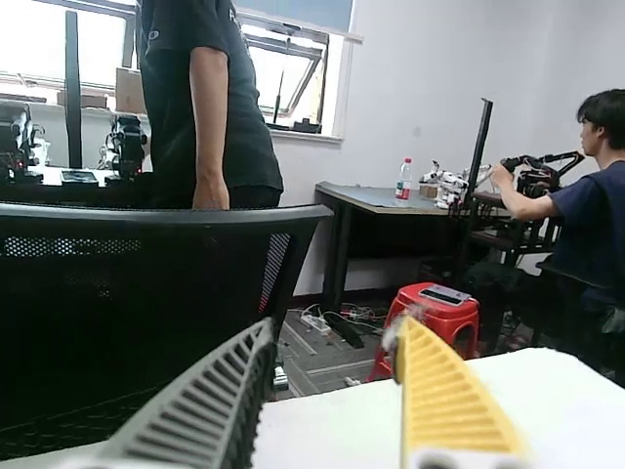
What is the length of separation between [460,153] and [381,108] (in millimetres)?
573

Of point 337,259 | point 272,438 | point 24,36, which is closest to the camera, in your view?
point 272,438

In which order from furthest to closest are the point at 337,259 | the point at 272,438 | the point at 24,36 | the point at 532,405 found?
the point at 337,259 > the point at 24,36 > the point at 532,405 > the point at 272,438

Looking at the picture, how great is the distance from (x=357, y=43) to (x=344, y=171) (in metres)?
0.55

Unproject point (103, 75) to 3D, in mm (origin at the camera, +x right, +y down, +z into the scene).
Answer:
(-701, -540, 1552)

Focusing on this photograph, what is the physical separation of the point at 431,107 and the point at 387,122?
266 mm

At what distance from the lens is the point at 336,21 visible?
6.076ft

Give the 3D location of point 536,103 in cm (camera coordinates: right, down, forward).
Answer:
(131.0, -72.2, 251.8)

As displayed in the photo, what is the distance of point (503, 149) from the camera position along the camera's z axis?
8.158 ft

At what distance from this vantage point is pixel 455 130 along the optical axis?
2.29 metres

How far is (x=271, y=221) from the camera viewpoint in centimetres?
48.9

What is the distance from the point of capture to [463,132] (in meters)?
2.32

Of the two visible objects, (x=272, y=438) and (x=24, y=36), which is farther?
(x=24, y=36)

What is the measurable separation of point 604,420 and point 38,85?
68.97 inches

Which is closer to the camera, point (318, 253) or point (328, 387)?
point (328, 387)

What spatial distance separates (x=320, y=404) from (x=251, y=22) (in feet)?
5.47

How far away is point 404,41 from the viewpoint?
6.619 ft

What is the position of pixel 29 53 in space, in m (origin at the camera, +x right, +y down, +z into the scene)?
(-0.917, -0.593, 1.483)

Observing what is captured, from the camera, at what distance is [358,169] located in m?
2.09

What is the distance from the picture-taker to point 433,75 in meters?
2.14

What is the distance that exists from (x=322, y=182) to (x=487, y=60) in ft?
3.57

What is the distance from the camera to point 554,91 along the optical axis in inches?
96.08
